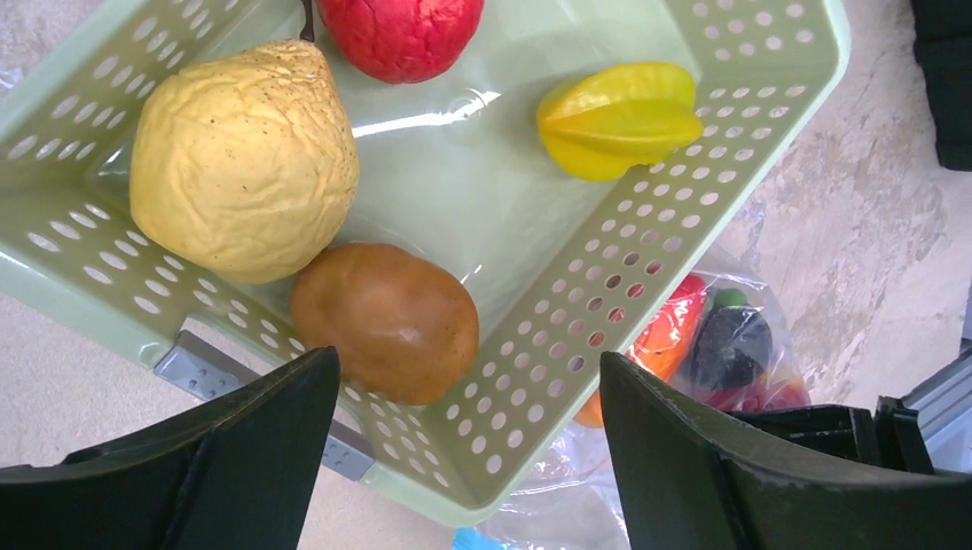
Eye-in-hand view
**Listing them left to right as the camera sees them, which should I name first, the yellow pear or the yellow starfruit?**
The yellow pear

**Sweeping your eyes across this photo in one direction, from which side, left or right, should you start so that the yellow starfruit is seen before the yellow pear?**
Right

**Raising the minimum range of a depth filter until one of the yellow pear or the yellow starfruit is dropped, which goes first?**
The yellow pear

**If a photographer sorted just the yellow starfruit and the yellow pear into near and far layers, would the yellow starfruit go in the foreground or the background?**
The background

